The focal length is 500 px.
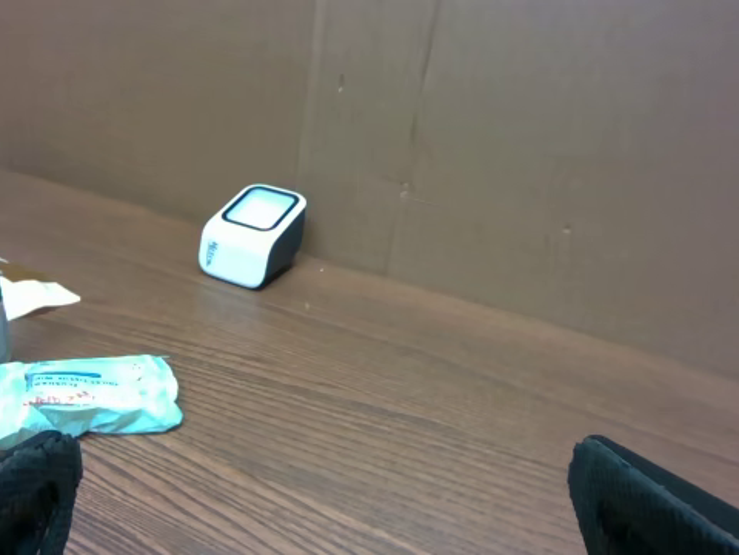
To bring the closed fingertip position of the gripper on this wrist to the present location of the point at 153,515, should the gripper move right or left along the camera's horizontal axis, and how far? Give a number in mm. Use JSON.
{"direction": "left", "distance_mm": 121}

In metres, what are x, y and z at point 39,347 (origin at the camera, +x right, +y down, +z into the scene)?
(-0.282, 0.060, 0.405)

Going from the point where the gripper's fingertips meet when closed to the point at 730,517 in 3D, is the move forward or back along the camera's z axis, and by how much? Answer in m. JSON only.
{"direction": "back", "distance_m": 0.027}

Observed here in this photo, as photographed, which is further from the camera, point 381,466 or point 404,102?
point 404,102

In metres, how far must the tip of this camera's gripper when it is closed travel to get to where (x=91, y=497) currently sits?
0.27

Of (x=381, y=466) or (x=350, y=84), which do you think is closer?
(x=381, y=466)

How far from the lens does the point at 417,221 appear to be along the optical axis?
63.4 cm

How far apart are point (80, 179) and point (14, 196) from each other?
12.8cm

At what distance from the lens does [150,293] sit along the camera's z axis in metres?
0.52

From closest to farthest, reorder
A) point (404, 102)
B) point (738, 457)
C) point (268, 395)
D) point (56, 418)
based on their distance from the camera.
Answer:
point (56, 418) → point (268, 395) → point (738, 457) → point (404, 102)

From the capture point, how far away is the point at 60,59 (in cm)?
75.9

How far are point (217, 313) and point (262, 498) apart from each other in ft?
0.78

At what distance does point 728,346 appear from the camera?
1.846 ft

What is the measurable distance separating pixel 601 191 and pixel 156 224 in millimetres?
580

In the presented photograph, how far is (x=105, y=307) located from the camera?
482 mm

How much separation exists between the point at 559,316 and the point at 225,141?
0.50 metres

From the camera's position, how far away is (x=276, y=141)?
66.3cm

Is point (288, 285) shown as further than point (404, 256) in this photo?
No

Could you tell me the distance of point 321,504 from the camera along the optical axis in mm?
317

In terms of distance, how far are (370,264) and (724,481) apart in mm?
424

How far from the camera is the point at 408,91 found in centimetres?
58.5

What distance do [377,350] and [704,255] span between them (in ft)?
1.17

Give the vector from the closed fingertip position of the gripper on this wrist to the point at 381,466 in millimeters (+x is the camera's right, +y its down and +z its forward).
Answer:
(15, 100, 263)

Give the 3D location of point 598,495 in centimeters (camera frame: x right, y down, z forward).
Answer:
(4.0, 3.9, 9.1)

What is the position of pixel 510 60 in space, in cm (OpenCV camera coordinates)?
(14.9, -23.0, 54.0)

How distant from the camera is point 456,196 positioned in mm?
607

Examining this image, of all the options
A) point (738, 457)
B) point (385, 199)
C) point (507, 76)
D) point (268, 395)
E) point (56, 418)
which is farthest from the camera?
point (385, 199)
